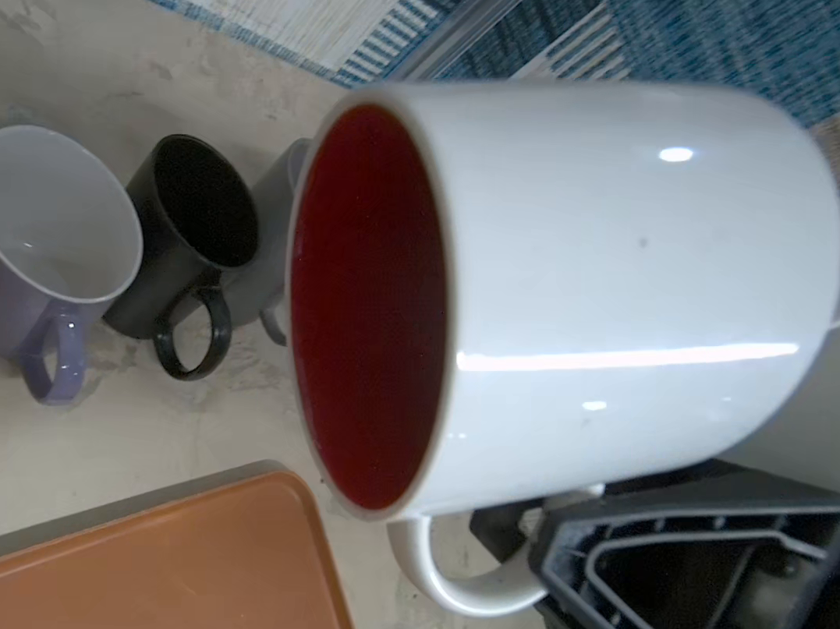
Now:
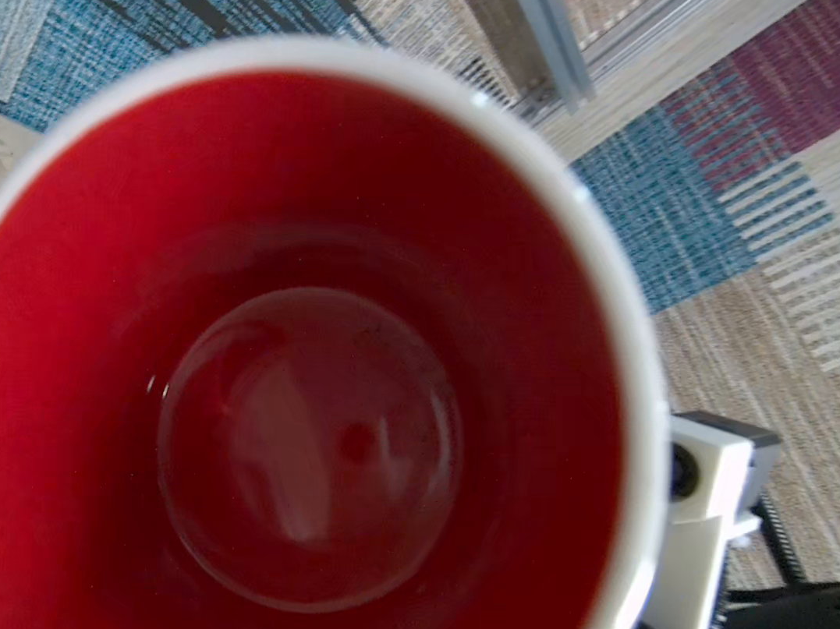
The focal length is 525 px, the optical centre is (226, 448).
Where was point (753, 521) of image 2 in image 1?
moved
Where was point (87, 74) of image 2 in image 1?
out of view
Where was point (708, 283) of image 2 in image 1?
out of view
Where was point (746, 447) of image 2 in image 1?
moved
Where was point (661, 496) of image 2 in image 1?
moved
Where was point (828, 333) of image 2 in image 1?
out of view
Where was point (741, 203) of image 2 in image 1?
out of view
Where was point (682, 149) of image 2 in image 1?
out of view
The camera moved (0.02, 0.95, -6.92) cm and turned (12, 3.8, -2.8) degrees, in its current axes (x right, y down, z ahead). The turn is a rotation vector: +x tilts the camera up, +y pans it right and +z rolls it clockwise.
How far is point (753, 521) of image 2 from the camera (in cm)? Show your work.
Same point in image 1: it moved, so can't triangulate
Depth ≈ 19.9 cm
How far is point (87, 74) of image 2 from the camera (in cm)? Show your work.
Same point in image 1: out of view, so can't triangulate
Depth ≈ 50.5 cm
